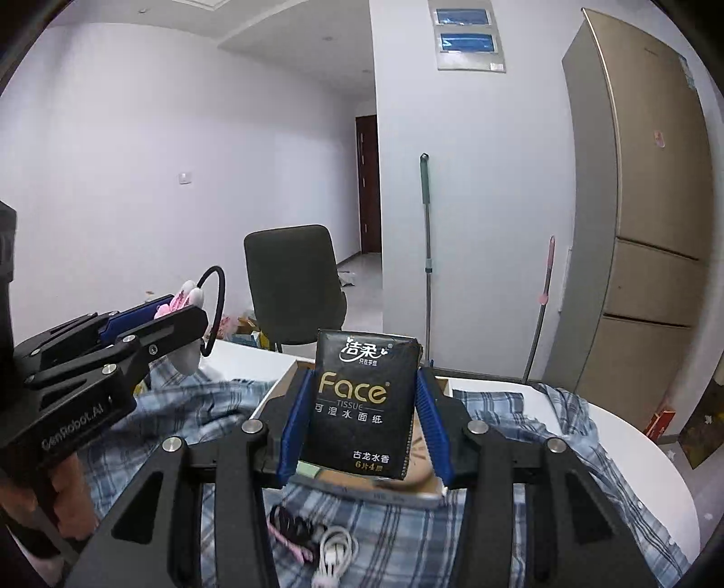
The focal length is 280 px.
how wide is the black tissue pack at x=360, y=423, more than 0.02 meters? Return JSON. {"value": true}
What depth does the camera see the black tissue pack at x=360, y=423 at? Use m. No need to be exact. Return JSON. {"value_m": 0.11}
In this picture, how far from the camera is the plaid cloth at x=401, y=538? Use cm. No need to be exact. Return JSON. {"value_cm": 20}
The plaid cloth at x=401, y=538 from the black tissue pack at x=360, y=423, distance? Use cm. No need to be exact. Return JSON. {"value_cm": 21}
